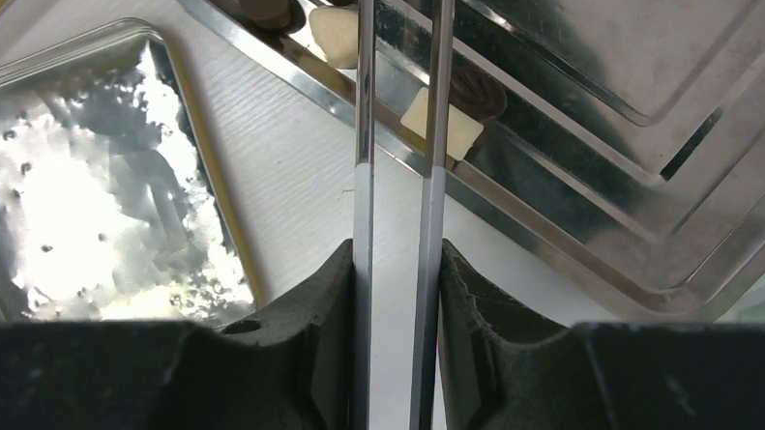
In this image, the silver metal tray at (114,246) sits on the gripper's left.
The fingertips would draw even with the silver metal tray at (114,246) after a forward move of 0.054 metres.
